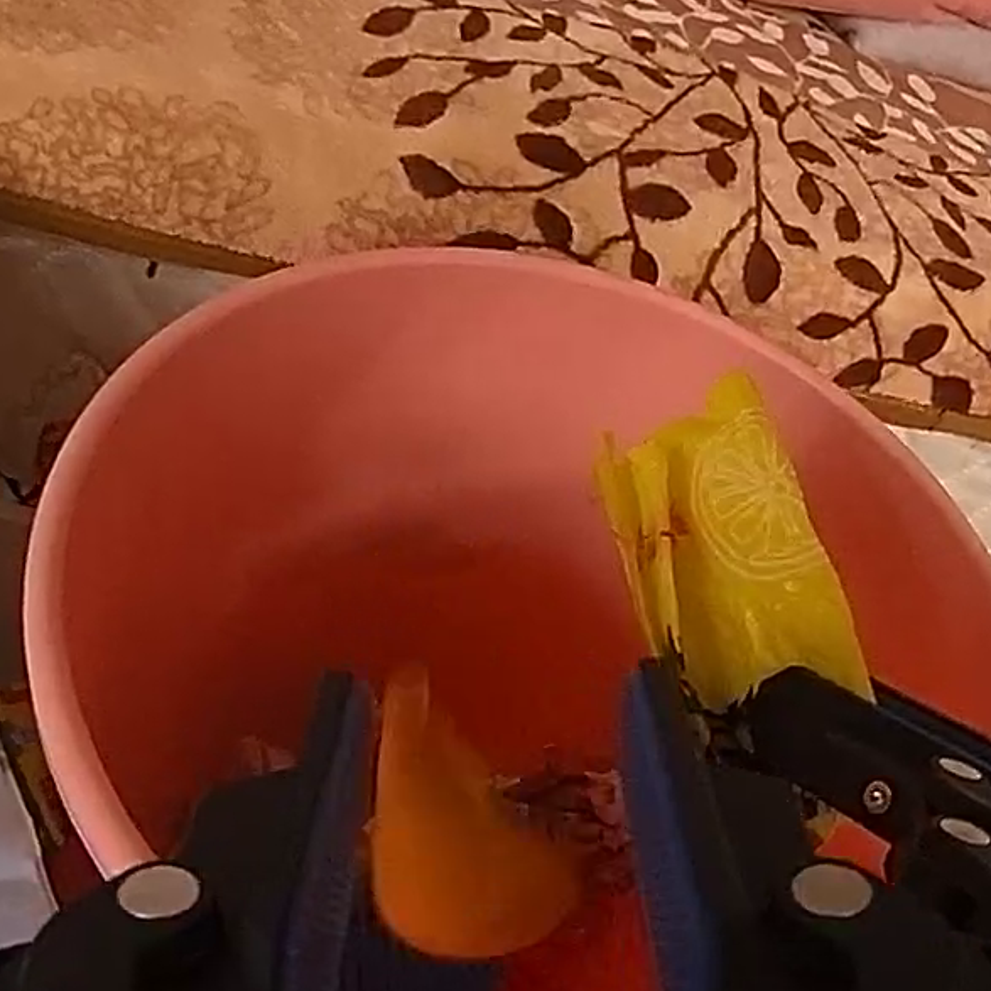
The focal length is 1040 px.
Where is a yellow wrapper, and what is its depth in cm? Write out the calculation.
Location: (738, 593)
Edges: (633, 600), (814, 528)
Size in pixels = √((814 − 633)² + (600 − 528)²) = 195 px
Actual size ≈ 3.6 cm
Depth = focal length × actual size ÷ size in pixels = 1040 × 3.6 ÷ 195 = 19.2 cm
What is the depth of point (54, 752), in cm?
14.9
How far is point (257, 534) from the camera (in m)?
0.29
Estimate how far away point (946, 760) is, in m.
0.14
